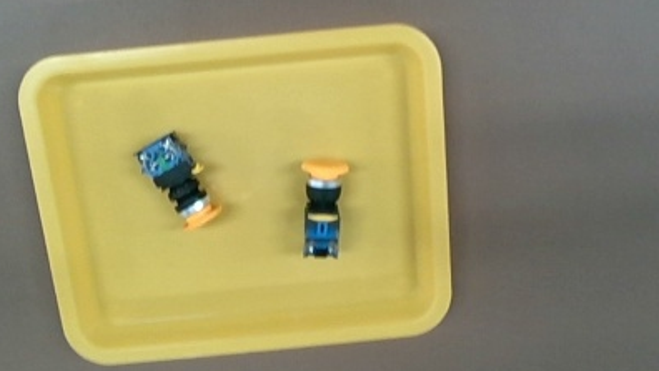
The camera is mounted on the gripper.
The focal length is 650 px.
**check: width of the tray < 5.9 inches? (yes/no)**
No

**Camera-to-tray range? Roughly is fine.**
23 inches

